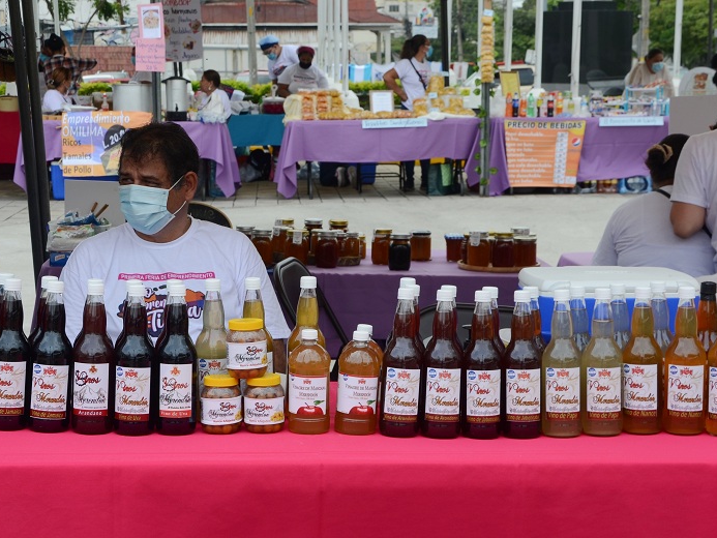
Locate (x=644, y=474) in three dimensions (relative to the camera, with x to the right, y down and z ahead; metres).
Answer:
(0.59, 0.42, 2.13)

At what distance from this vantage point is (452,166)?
1266 centimetres

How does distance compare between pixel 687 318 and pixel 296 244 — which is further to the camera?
pixel 296 244

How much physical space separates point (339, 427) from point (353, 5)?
46.7m

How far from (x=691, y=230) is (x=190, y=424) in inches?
112

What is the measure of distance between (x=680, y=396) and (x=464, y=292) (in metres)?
2.66

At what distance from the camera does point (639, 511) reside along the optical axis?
2.15 metres

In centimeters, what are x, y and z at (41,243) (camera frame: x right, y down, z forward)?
(-163, -13, 519)

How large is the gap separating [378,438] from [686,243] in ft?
8.96

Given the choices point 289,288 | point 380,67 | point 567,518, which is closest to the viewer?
point 567,518

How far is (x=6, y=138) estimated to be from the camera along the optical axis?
12114 millimetres

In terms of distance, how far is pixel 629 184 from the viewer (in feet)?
41.7

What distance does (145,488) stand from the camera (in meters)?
2.07

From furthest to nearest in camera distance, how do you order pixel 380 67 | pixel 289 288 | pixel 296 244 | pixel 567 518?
pixel 380 67 → pixel 296 244 → pixel 289 288 → pixel 567 518

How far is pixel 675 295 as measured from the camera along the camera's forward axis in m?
2.53

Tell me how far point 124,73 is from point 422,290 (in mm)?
19305

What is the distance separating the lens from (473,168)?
1217 centimetres

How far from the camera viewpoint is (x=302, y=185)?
1360 centimetres

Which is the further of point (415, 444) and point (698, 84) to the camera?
point (698, 84)

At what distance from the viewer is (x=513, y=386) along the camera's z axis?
86.0 inches

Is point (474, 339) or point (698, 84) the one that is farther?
point (698, 84)

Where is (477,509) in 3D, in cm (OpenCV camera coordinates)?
(25, 50, 213)

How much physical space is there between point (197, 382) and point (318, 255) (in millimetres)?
2861
